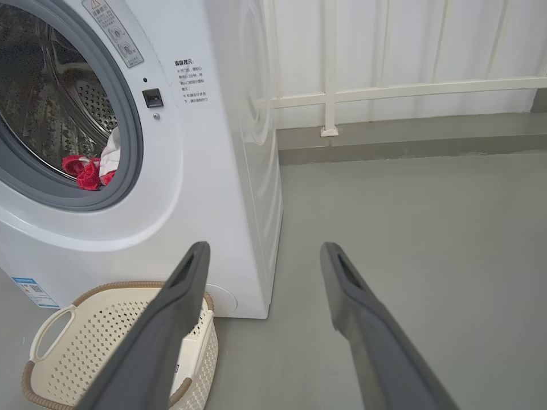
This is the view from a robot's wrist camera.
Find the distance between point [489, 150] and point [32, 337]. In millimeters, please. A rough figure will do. I get 1635 mm.
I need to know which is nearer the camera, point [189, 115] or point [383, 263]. The nearer one is point [189, 115].
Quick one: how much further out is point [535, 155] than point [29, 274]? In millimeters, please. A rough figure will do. Roughly 534 mm.
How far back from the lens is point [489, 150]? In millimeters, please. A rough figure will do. I'd say 1143 mm.
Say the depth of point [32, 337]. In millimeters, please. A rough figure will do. That's 618 mm.
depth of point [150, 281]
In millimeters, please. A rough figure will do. Point [150, 281] sits about 541 mm away.
